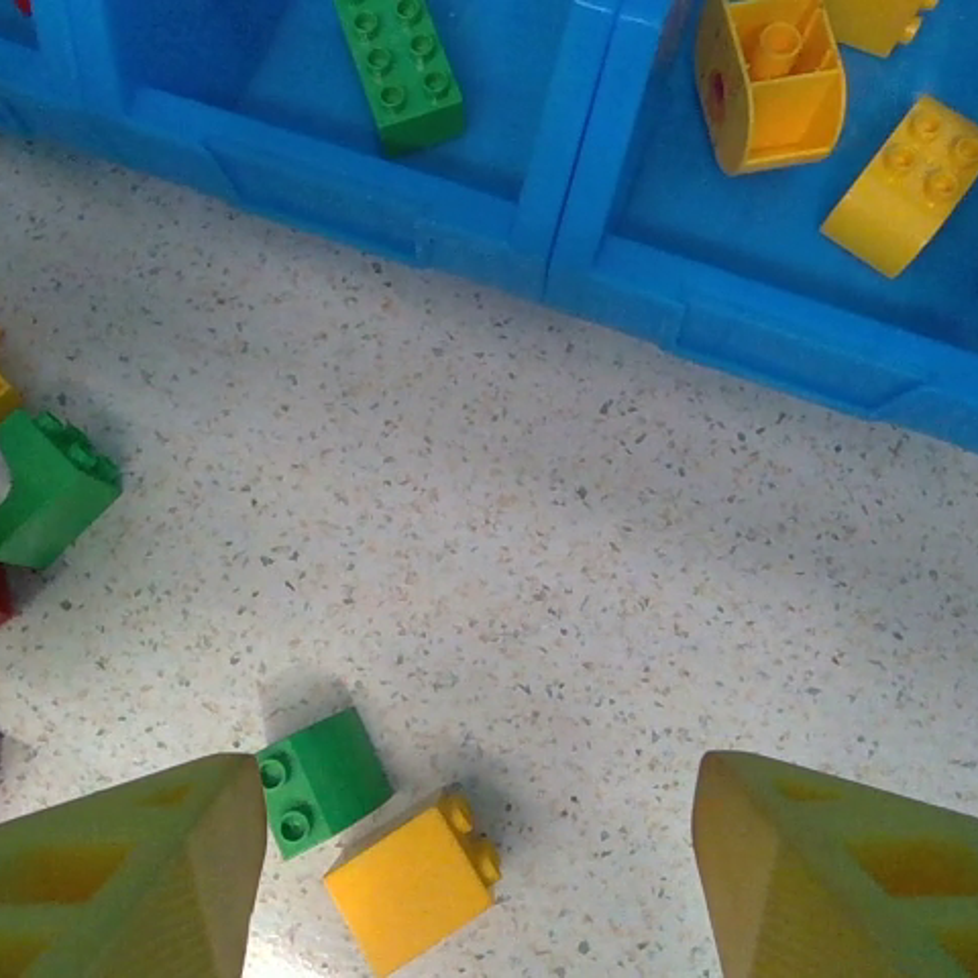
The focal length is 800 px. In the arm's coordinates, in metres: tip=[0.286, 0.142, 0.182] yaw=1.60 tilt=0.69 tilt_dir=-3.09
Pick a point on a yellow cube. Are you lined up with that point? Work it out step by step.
Yellow cube: pixel (412, 881)
Spot straight below the gripper: (486, 724)
Offset right in the picture ≈ -0.020 m
Offset up in the picture ≈ -0.041 m
Picture right, in the arm's axes = (cos(yaw), sin(yaw)) = (cos(1.60), sin(1.60)) = (-0.029, 1.000)
Picture up, in the arm's axes = (-sin(yaw), cos(yaw)) = (-1.000, -0.029)
Move = offset right × picture right + offset up × picture up = -0.020 × (-0.029, 1.000) + (-0.041) × (-1.000, -0.029) = (0.042, -0.019) m
New position = tip + move = (0.286, 0.142) + (0.042, -0.019) = (0.328, 0.123) m
Distance to move = √(0.042² + (-0.019)²) = 0.046 m
Lined up (within 0.02 m)? 0.046 ≥ 0.02, so no
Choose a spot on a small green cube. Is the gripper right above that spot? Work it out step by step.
Small green cube: pixel (320, 779)
Spot straight below the gripper: (486, 724)
Offset right in the picture ≈ -0.047 m
Offset up in the picture ≈ -0.015 m
Picture right, in the arm's axes = (cos(yaw), sin(yaw)) = (cos(1.60), sin(1.60)) = (-0.029, 1.000)
Picture up, in the arm's axes = (-sin(yaw), cos(yaw)) = (-1.000, -0.029)
Move = offset right × picture right + offset up × picture up = -0.047 × (-0.029, 1.000) + (-0.015) × (-1.000, -0.029) = (0.016, -0.047) m
New position = tip + move = (0.286, 0.142) + (0.016, -0.047) = (0.302, 0.095) m
Distance to move = √(0.016² + (-0.047)²) = 0.050 m
Lined up (within 0.02 m)? 0.050 ≥ 0.02, so no
